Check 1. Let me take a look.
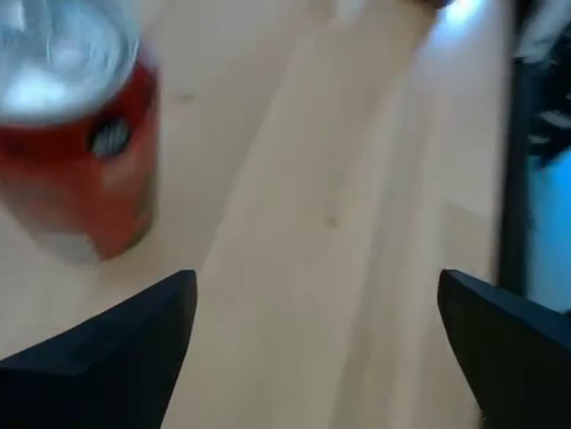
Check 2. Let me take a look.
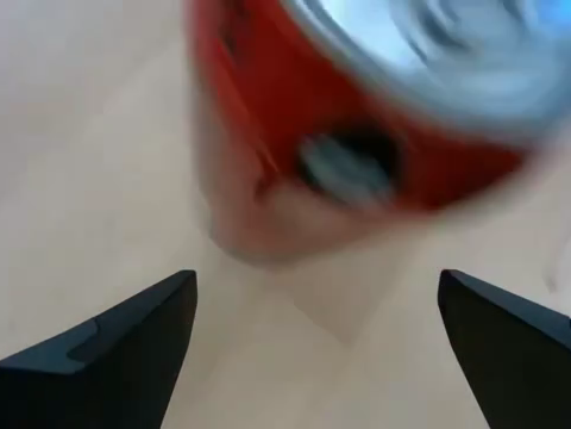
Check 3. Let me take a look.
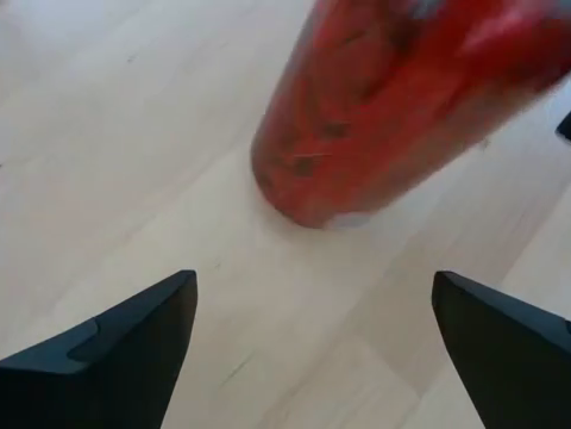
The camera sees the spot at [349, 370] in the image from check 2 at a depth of 16 centimetres.
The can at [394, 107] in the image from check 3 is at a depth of 10 centimetres.
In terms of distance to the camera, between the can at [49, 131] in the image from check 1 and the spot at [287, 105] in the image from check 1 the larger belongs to the spot at [287, 105] in the image from check 1.
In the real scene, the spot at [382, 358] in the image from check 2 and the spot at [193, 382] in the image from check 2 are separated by 8 centimetres, point to point.
